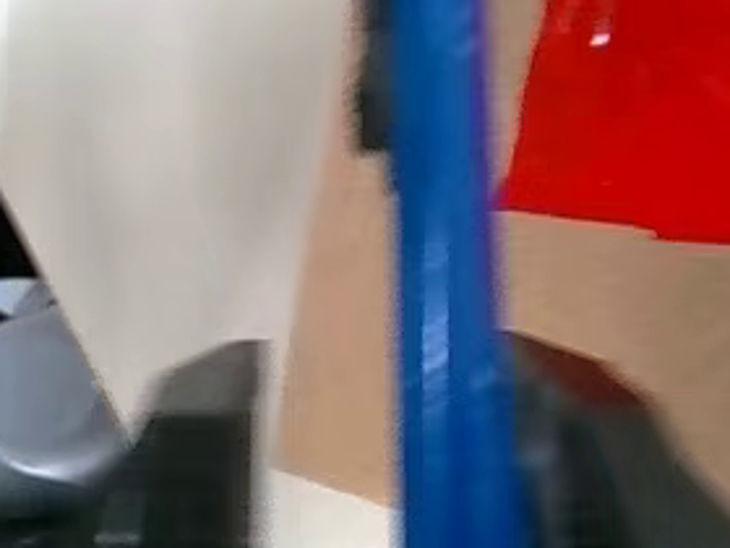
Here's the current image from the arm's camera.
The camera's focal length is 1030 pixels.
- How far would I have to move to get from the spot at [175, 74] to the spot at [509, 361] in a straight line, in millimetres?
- 224 mm
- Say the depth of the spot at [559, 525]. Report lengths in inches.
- 2.7 in
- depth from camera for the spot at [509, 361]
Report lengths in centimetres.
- 7.8 cm
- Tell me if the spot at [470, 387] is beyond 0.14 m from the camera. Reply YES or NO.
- NO
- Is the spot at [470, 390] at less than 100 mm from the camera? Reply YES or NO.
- YES
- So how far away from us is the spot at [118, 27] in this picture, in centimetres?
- 29.7 cm
